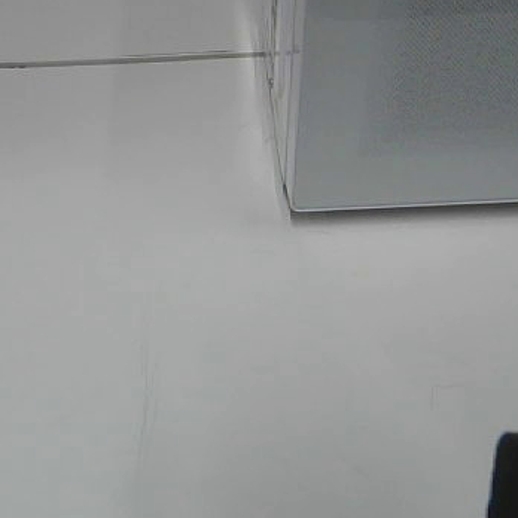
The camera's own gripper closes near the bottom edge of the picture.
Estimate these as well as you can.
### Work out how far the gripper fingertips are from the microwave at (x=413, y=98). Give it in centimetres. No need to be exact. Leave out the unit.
42

